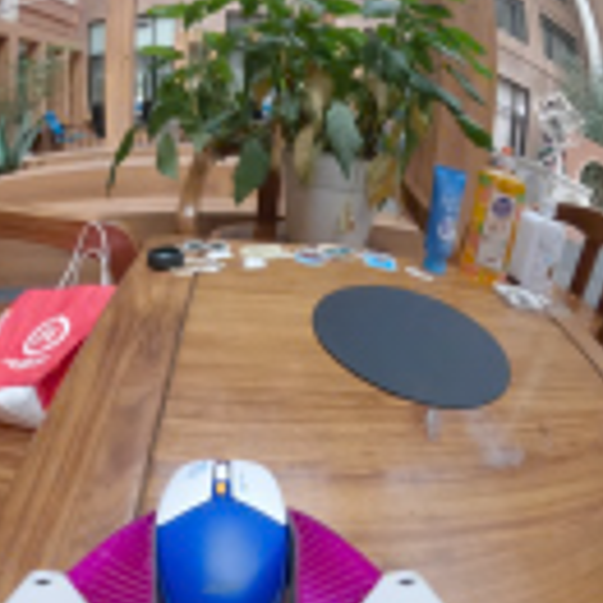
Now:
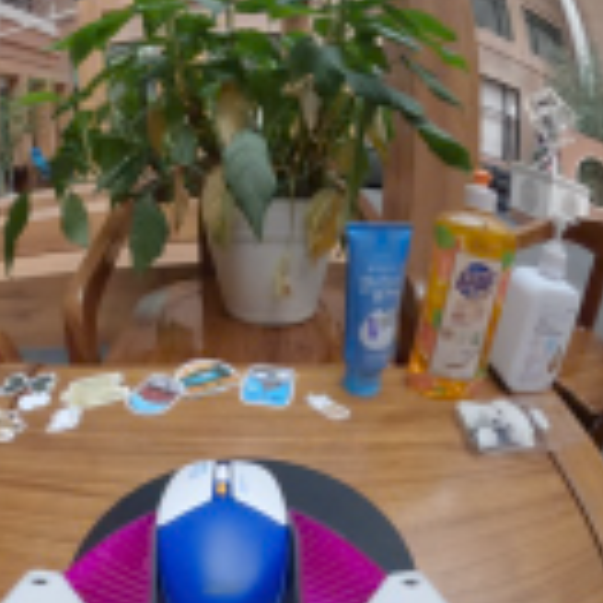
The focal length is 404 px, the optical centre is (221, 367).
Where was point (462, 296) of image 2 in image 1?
[495, 216]
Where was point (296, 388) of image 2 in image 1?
[396, 265]
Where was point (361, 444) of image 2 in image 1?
[444, 291]
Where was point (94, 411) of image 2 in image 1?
[272, 261]
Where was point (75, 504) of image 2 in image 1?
[292, 299]
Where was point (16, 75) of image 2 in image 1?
[36, 41]
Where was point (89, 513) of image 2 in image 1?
[304, 303]
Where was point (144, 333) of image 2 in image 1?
hidden
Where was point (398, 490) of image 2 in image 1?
[472, 312]
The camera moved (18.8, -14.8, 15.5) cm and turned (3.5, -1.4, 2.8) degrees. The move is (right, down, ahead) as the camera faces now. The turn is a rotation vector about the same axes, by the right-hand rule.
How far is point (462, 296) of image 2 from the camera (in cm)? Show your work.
In image 1: (495, 216)
Lens distortion: too large to triangulate
Depth by eye ~ 29.9 cm
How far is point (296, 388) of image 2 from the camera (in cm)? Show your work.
In image 1: (396, 265)
Lens distortion: too large to triangulate
Depth by eye ~ 38.0 cm
